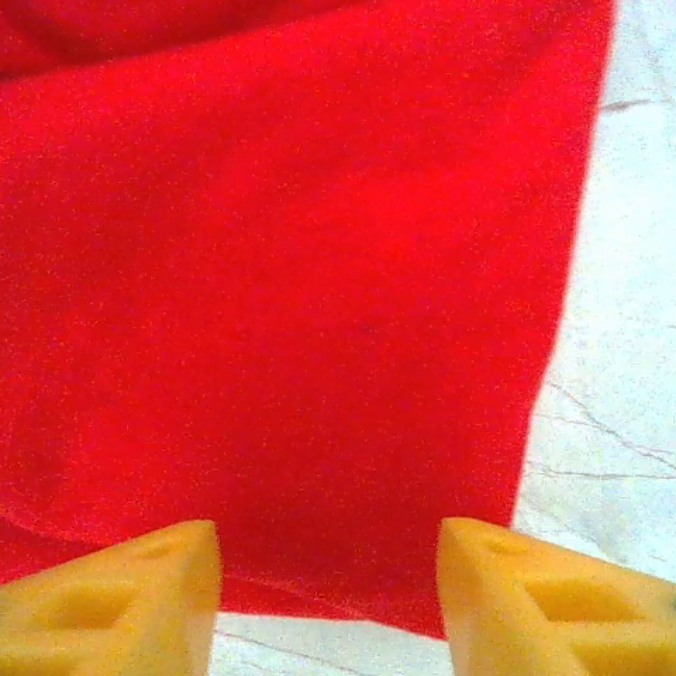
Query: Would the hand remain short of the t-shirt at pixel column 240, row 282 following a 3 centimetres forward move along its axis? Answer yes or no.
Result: Yes.
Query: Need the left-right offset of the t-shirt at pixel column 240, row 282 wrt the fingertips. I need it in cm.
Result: Left 1.9 centimetres.
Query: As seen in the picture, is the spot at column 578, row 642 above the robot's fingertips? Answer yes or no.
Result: No.
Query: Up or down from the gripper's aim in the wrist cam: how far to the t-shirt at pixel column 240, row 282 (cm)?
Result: Up 3.0 centimetres.
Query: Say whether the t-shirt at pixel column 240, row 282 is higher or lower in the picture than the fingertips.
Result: Higher.
